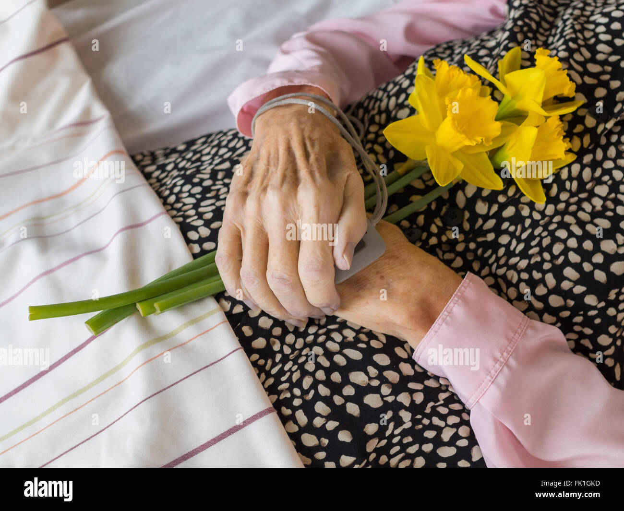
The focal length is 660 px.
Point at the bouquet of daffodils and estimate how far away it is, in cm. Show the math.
Location: (422, 137)
Endpoints: (29, 317), (571, 85)
Apparent size = √((571 - 29)² + (317 - 85)²) = 590 px
Actual size ≈ 37.1 cm
Distance = focal length · actual size / apparent size = 660 · 37.1 / 590 = 41.5 cm
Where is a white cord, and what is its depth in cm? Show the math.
Location: (345, 133)
Endpoints: (290, 93), (387, 197)
Apparent size = √((387 - 290)² + (197 - 93)²) = 142 px
Actual size ≈ 9.9 cm
Distance = focal length · actual size / apparent size = 660 · 9.9 / 142 = 46.0 cm
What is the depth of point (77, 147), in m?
0.553
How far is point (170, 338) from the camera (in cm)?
43.8
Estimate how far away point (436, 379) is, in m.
0.440
